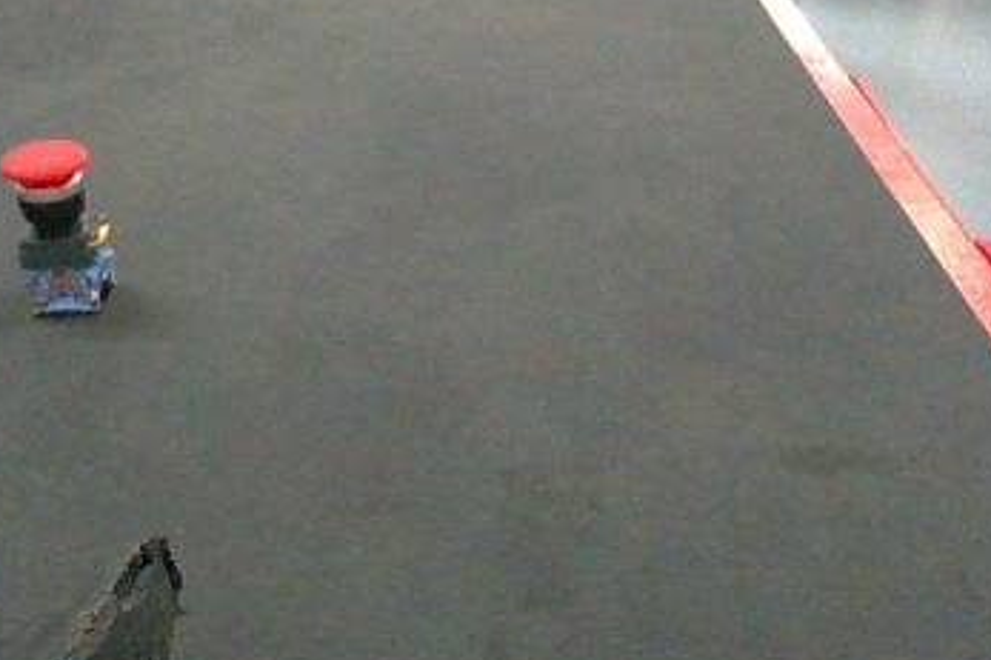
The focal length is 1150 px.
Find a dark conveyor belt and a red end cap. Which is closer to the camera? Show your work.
Dark conveyor belt: pixel (635, 547), depth ≈ 41.9 cm
Red end cap: pixel (38, 164), depth ≈ 51.8 cm
Depths: 41.9 < 51.8
Closer: dark conveyor belt
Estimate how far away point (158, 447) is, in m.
0.466
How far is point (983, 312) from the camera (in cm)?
57.1
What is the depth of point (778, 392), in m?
0.506
